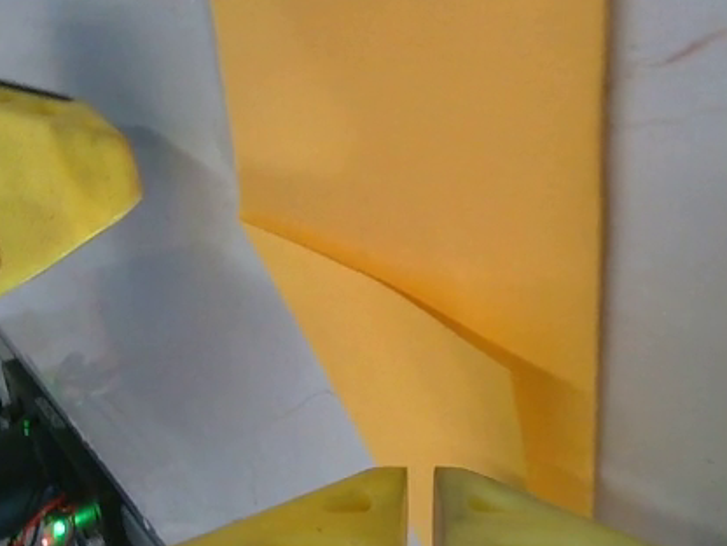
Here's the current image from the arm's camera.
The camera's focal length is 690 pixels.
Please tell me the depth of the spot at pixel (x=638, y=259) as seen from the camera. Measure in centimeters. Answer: 8.6 centimeters
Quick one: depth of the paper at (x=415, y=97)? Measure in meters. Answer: 0.110 meters
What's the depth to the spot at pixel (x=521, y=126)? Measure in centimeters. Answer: 9.5 centimeters
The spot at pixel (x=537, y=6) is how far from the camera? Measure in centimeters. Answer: 8.7 centimeters
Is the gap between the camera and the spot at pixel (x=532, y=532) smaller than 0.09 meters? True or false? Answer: true
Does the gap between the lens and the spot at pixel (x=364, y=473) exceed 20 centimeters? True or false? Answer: false
